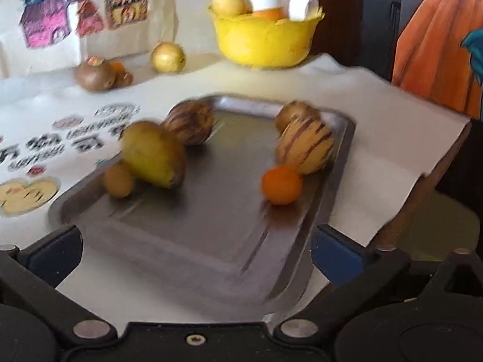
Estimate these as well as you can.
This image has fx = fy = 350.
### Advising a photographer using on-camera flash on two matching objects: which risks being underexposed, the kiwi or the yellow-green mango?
the kiwi

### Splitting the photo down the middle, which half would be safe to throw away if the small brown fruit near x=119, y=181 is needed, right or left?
right

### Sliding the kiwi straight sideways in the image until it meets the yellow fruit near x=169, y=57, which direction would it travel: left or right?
right

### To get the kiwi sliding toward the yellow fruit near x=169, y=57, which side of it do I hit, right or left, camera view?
left

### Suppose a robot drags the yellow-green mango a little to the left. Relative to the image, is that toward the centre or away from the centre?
away from the centre

